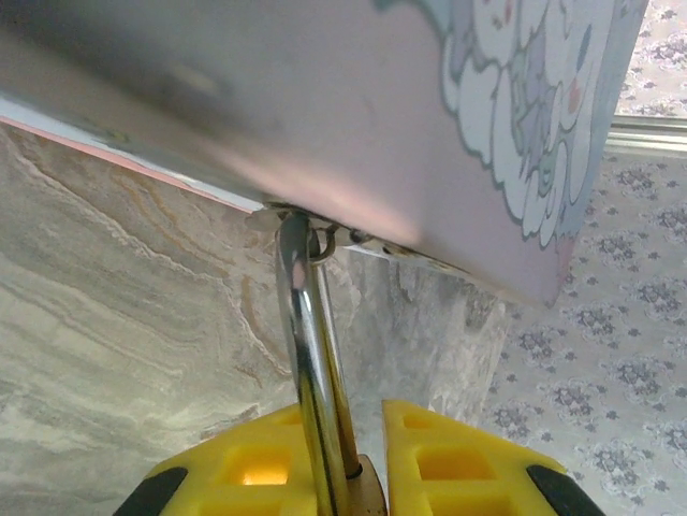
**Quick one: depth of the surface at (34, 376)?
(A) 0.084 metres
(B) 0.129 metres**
A

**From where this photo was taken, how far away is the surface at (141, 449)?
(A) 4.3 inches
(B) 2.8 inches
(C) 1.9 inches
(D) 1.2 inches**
A

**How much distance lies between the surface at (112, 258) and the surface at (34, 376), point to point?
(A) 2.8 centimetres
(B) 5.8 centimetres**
A

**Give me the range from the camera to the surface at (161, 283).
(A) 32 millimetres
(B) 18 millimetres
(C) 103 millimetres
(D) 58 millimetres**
C

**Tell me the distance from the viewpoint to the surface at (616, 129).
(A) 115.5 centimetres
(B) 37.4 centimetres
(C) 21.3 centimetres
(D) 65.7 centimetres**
D

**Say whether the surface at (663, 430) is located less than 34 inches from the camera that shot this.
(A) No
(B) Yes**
B

